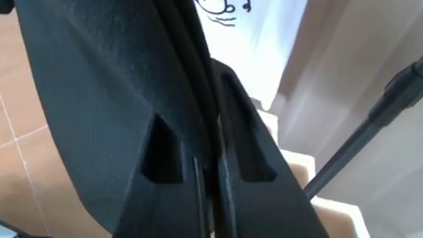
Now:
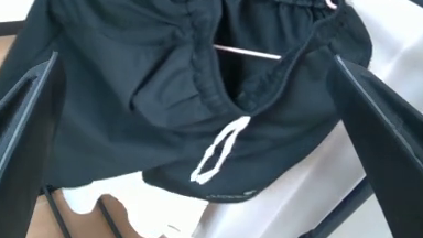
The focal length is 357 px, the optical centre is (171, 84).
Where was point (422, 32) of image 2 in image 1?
out of view
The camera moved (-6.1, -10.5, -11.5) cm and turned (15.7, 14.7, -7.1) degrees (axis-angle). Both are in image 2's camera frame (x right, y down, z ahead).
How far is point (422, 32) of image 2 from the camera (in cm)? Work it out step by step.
Match in image 1: out of view, so can't triangulate
Depth by eye ~ 61.1 cm
